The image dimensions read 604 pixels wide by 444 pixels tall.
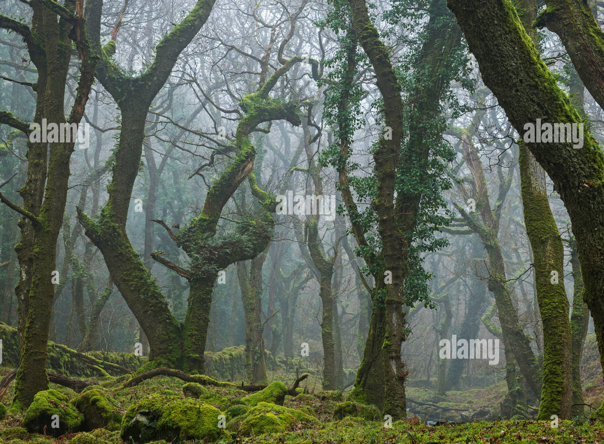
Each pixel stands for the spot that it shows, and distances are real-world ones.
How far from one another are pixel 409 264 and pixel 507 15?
5.97m

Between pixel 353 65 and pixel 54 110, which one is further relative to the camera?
pixel 353 65

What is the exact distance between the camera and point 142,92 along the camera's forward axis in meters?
13.4

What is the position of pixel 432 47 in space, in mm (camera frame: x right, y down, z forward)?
(3178, -4237, 12009)

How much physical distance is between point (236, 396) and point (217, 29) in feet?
67.2

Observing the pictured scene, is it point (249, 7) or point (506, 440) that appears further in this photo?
point (249, 7)

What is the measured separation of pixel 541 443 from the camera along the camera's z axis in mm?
4714

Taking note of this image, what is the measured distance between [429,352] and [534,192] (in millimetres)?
27711

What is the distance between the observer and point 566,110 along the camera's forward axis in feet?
19.4

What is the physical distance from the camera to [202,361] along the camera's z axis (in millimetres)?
12521

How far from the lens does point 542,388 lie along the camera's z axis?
780cm

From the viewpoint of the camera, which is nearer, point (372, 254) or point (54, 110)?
point (54, 110)

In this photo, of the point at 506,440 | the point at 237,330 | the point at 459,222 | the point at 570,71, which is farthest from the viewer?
the point at 237,330

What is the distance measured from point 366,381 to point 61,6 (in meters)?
9.08

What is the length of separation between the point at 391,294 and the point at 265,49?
1262 centimetres

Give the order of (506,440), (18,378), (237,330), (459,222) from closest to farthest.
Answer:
(506,440) → (18,378) → (459,222) → (237,330)

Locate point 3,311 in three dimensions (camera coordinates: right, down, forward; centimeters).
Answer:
(-1041, 314, 1719)

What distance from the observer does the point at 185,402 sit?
21.4 feet

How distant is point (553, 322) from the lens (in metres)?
8.06

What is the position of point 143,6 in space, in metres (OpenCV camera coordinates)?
(-6.85, -9.28, 21.49)

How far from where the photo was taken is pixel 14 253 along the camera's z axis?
1967cm

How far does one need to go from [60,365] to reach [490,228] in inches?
578

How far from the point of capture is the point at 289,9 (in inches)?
929
